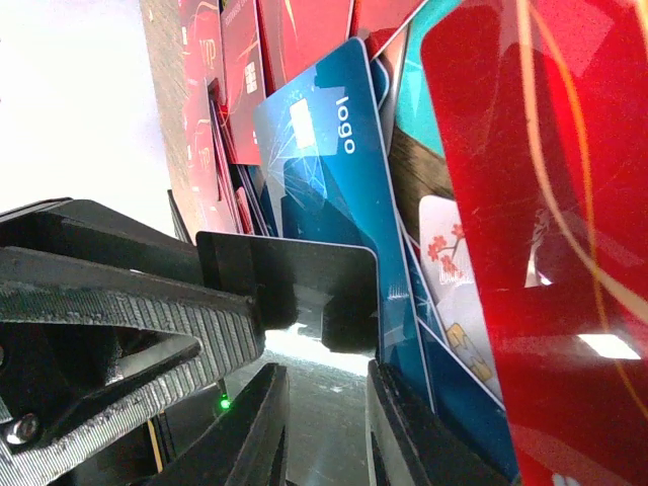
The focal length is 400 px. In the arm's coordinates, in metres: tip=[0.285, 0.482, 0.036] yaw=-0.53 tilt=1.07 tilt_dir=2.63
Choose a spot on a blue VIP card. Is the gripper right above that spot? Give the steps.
Blue VIP card: at (322, 184)
Going straight down, the gripper lands at: (358, 373)
Offset right in the picture ≈ -0.021 m
Offset up in the picture ≈ 0.043 m
Picture right, in the arm's axes = (cos(yaw), sin(yaw)) = (cos(-0.53), sin(-0.53)) = (0.863, -0.506)
Picture up, in the arm's axes = (-sin(yaw), cos(yaw)) = (0.506, 0.863)
Move = offset right * picture right + offset up * picture up = -0.021 * (0.863, -0.506) + 0.043 * (0.506, 0.863) = (0.004, 0.048) m
Target = tip + move = (0.285, 0.482) + (0.004, 0.048) = (0.289, 0.530) m
Distance to move = sqrt(0.004^2 + 0.048^2) = 0.048 m
Lined up (within 0.02 m)? 0.048 >= 0.02, so no
